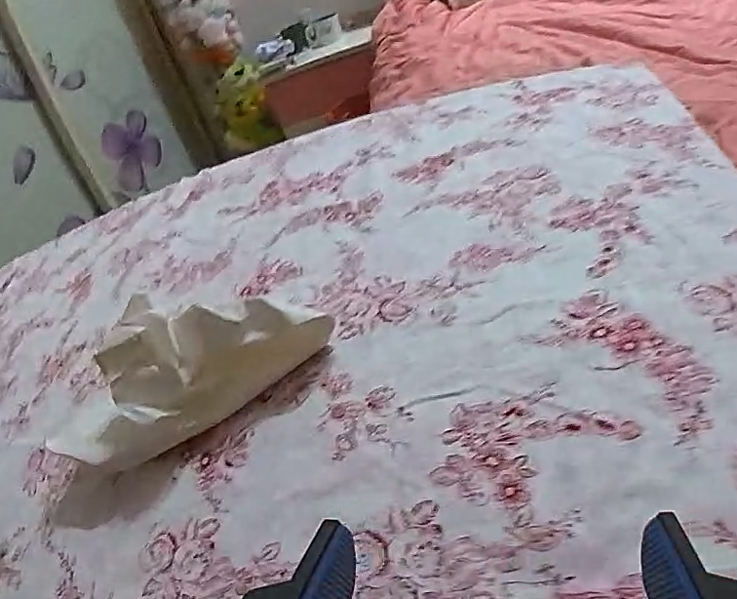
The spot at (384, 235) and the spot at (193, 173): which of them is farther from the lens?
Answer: spot at (193, 173)
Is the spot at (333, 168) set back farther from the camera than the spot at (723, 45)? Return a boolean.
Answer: false
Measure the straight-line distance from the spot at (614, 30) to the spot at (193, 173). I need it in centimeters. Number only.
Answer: 166.0
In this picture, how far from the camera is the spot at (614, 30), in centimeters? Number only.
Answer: 122.7
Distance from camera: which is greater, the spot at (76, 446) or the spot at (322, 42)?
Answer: spot at (322, 42)
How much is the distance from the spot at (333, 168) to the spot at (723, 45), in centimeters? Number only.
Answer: 110.8
